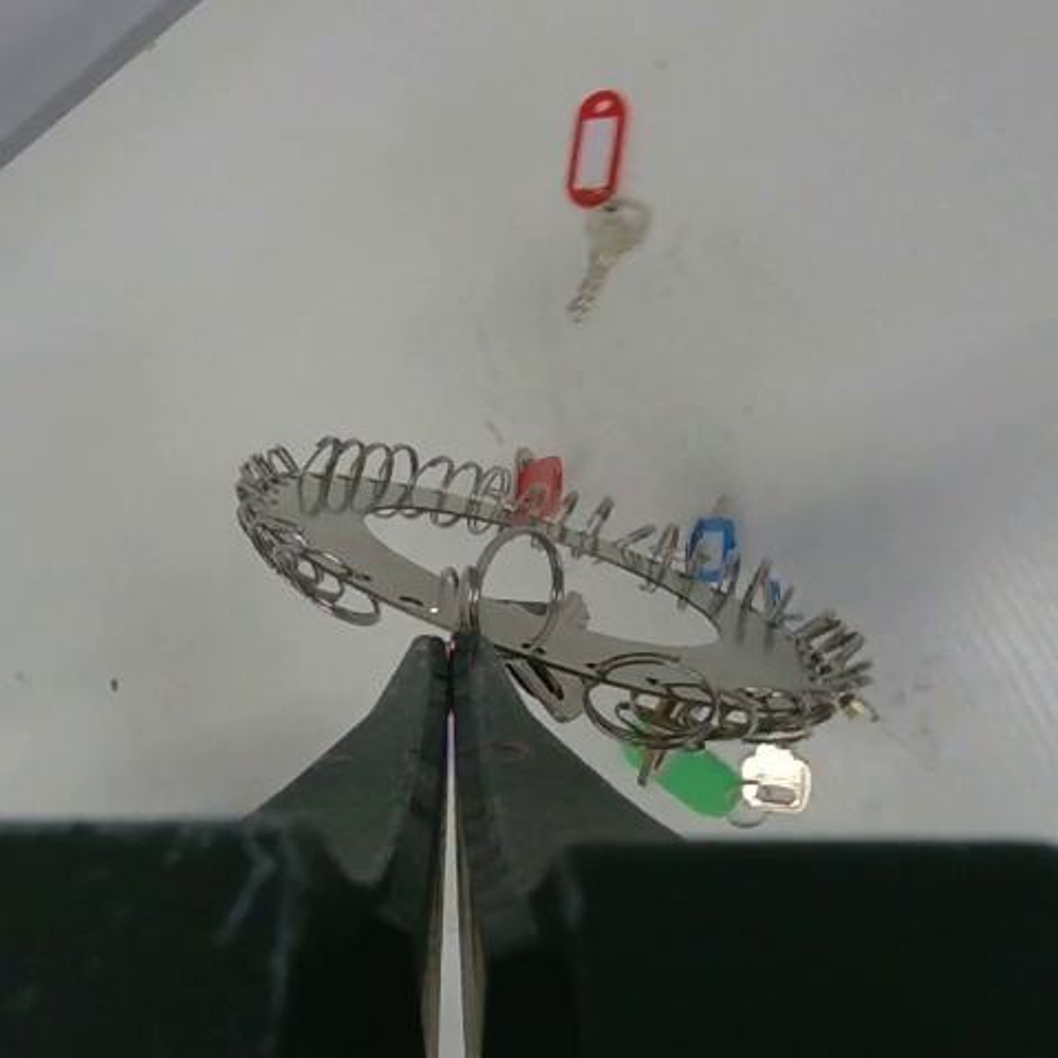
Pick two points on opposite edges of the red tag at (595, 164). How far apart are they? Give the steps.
Actual span ≈ 4.8 cm
Edges: (591, 205), (604, 91)
Apparent span = √((604 - 591)² + (205 - 91)²) = 115 px
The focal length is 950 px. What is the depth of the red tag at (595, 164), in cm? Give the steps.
Depth = focal length × actual span / apparent span = 950 × 4.8 / 115 = 39.7 cm
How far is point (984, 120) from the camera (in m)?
0.329
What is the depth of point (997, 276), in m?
0.325
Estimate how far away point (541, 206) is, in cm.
40.4
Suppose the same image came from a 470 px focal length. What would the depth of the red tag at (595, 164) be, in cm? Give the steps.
Depth = focal length × actual span / apparent span = 470 × 4.8 / 115 = 19.6 cm
